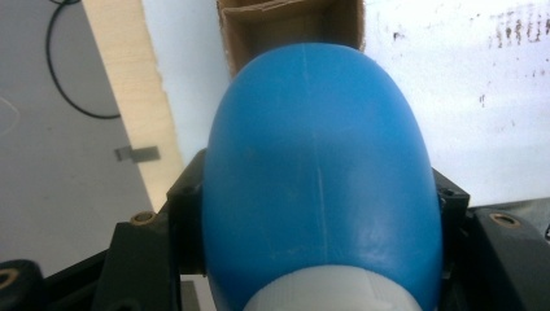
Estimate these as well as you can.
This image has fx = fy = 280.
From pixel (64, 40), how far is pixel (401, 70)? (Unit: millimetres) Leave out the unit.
1120

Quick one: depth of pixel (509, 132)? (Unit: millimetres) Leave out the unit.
380

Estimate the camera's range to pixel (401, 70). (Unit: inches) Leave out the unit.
14.1

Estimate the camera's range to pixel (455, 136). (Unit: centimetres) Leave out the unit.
38.4

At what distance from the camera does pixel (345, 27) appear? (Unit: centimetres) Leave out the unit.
23.0

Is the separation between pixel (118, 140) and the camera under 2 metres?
yes

